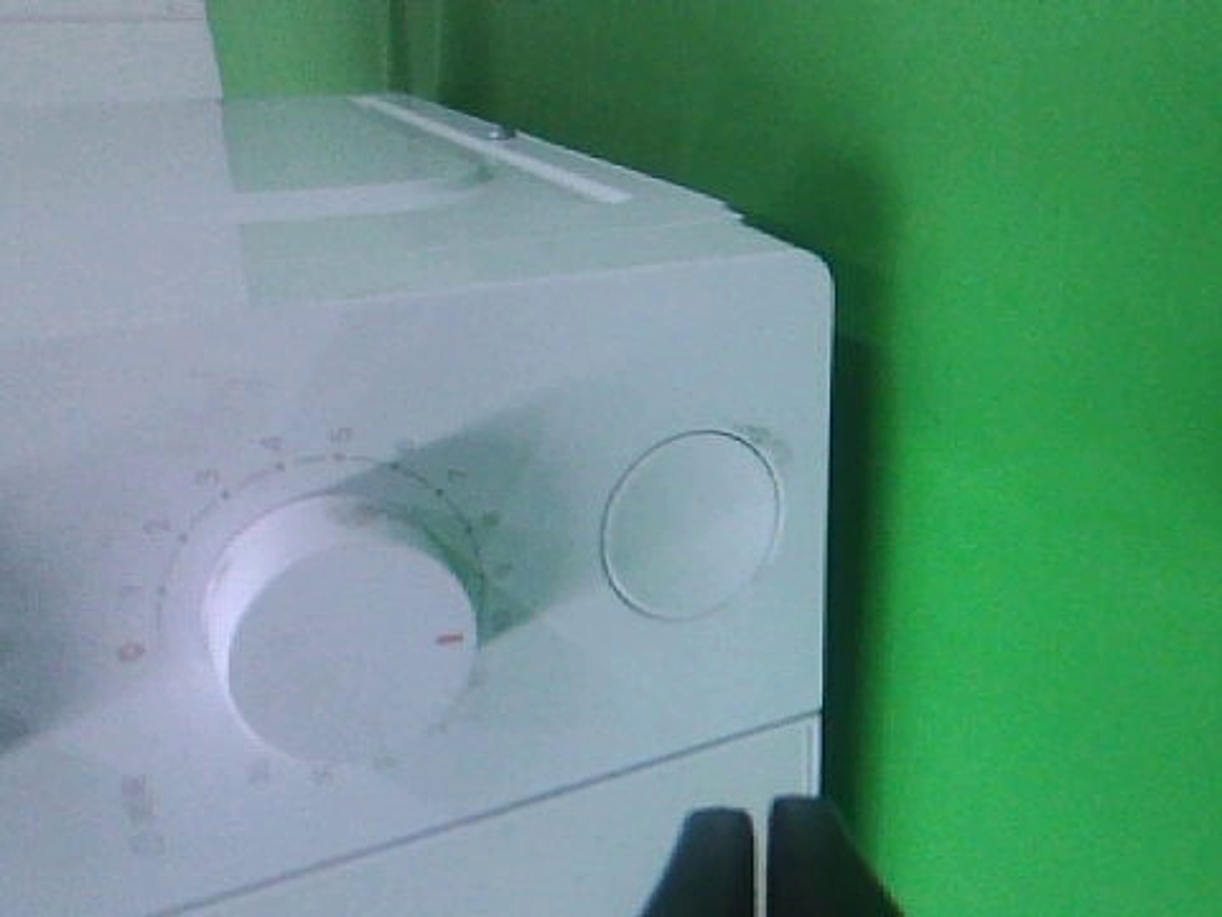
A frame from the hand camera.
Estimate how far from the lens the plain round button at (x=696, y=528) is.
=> It's 22.4 centimeters away.
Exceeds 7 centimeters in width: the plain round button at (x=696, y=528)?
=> nope
